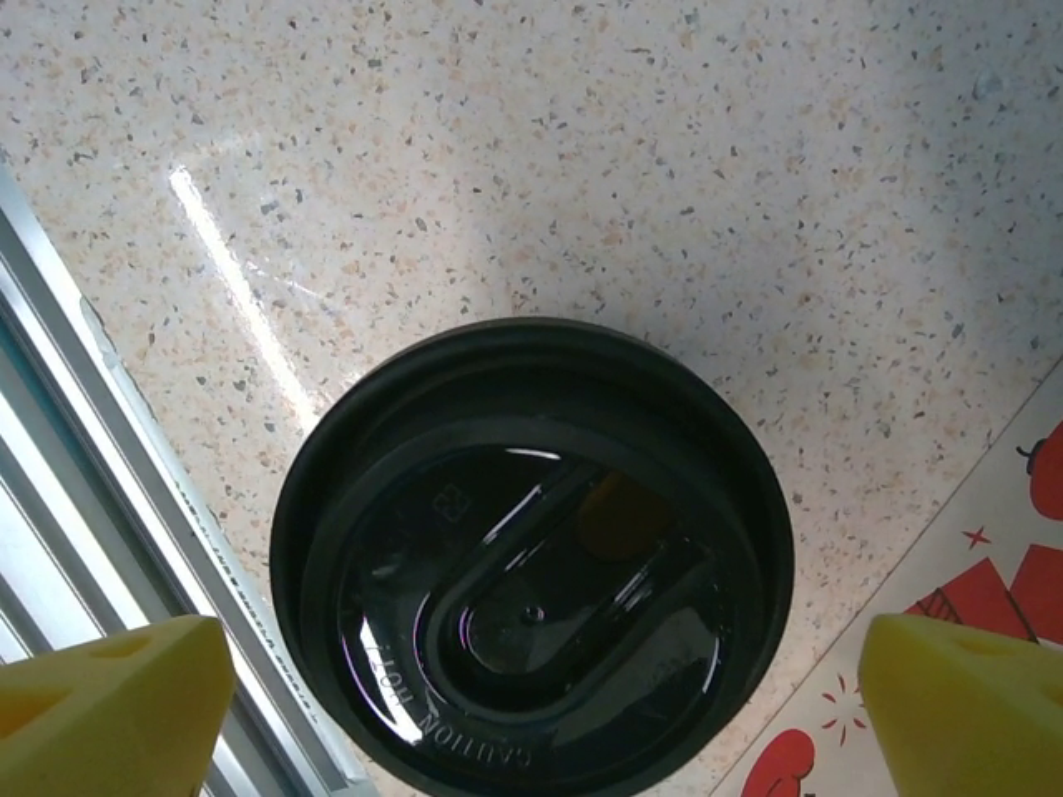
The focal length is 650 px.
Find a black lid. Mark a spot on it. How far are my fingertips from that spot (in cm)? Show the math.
Where the fingertips would meet: pixel (543, 646), depth ~ 9.3 cm
Black lid: pixel (533, 547), depth ~ 9.8 cm
Ahead = object depth - fingertip depth = 9.8 - 9.3 = 0.5 cm
Right of the fingertips ~ -0.1 cm
Down from the fingertips ~ -1.3 cm
Straight-line distance = sqrt(ahead**2 + right**2 + down**2) = sqrt(0.5**2 + (-0.1)**2 + (-1.3)**2) = 1.4 cm
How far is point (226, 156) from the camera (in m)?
0.20
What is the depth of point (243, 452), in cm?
22.0
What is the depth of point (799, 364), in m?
0.21
